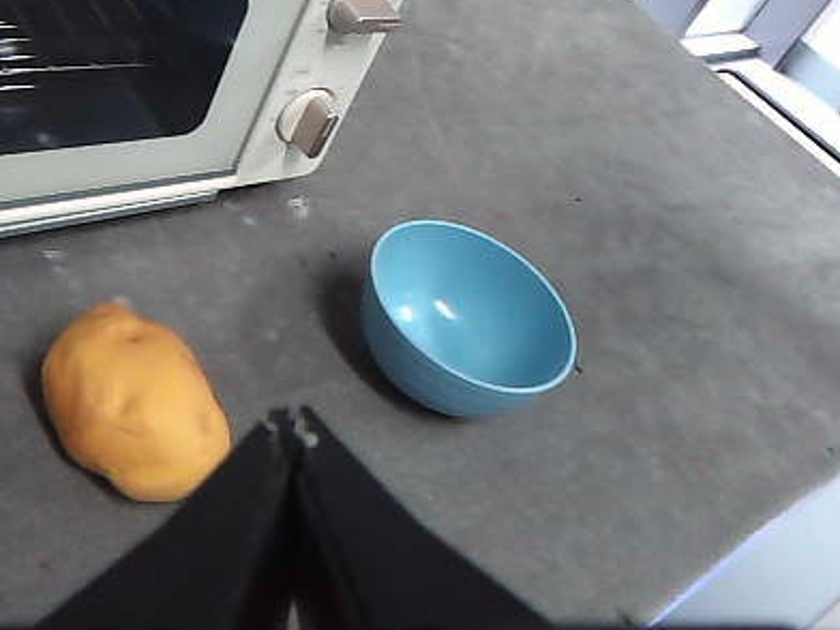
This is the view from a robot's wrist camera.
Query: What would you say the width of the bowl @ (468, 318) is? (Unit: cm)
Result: ~11.6 cm
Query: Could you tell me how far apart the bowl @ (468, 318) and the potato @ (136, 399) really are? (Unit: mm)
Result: ~234 mm
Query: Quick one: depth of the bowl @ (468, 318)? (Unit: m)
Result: ~0.560 m
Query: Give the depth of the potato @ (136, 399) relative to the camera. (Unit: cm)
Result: ~39.6 cm
